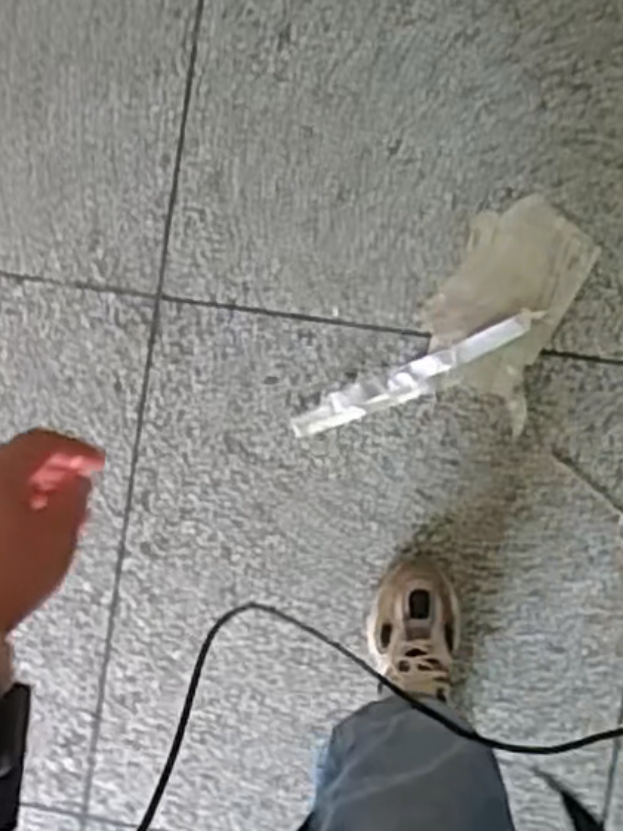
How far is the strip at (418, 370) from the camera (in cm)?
113.2
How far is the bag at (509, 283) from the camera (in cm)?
111.7
